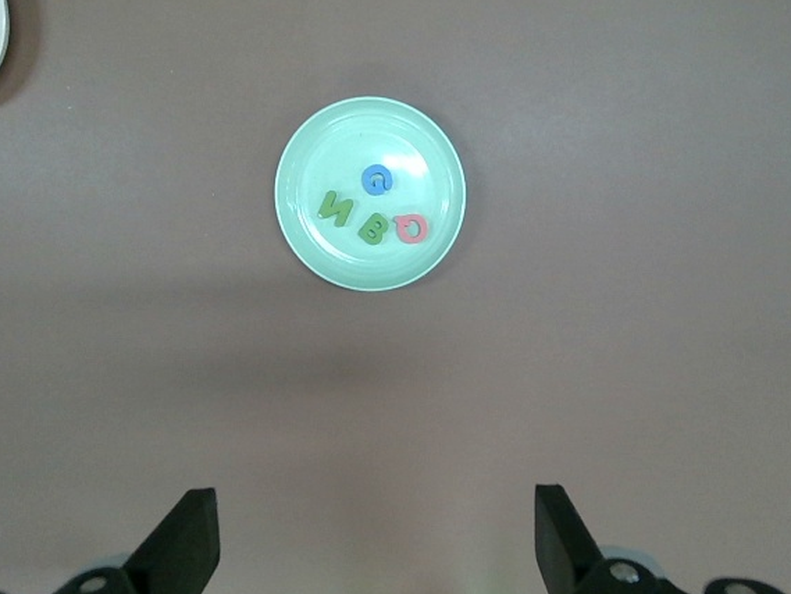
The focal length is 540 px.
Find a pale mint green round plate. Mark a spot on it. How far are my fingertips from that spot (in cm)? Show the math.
Where the fingertips would meet: pixel (376, 495), depth ≈ 16.4 cm
Pale mint green round plate: pixel (370, 235), depth ≈ 58.2 cm
Ahead = object depth - fingertip depth = 58.2 - 16.4 = 41.8 cm
Right of the fingertips ≈ -3.4 cm
Down from the fingertips ≈ -12.9 cm
Straight-line distance = √(ahead² + right² + down²) = √(41.8² + (-3.4)² + (-12.9)²) = 43.9 cm
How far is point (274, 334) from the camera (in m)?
0.61
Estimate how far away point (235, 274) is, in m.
0.60
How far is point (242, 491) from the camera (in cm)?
65.0
